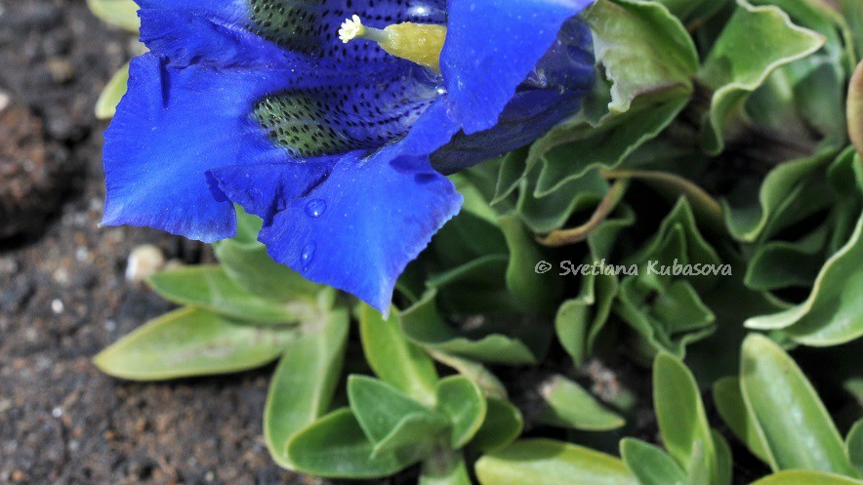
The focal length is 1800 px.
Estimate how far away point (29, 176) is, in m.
0.185
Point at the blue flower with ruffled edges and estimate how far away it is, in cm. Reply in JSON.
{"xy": [329, 39], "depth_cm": 14.9}
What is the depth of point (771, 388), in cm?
15.5
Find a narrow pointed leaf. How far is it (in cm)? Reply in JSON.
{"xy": [192, 346], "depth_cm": 17.1}
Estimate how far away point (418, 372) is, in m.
0.163
